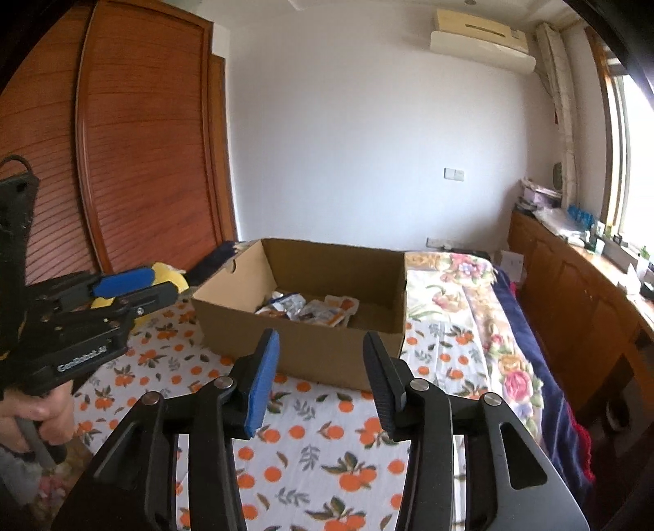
how far between the floral quilt at (x=462, y=286) and pixel (x=264, y=455)
Give it in centimeters. Answer: 108.7
pixel (x=418, y=314) further from lens than the floral quilt at (x=462, y=286)
Return a boolean. Answer: false
Camera-to-wooden wardrobe at (x=122, y=142) range in centimeters? Answer: 59.9
